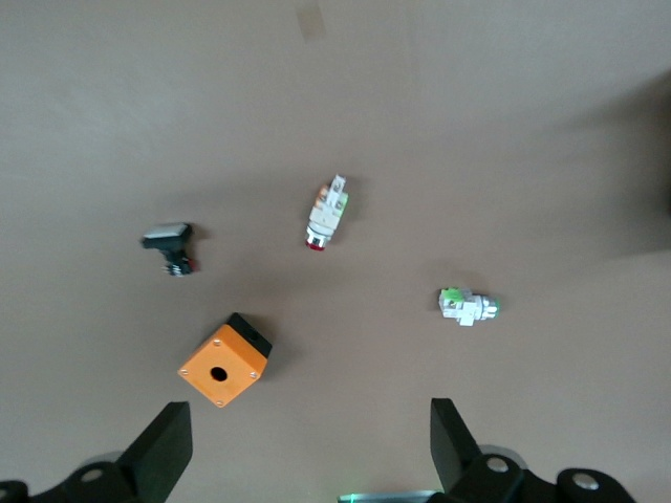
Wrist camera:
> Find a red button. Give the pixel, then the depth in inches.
[328, 212], 16.9 inches
